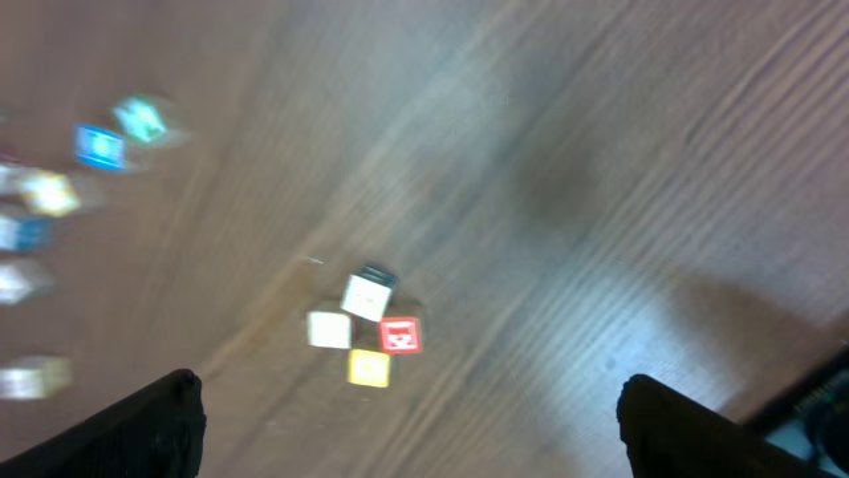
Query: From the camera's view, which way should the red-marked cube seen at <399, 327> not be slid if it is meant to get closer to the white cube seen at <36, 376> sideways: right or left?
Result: right
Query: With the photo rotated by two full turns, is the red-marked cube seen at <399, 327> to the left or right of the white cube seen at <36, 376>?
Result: right
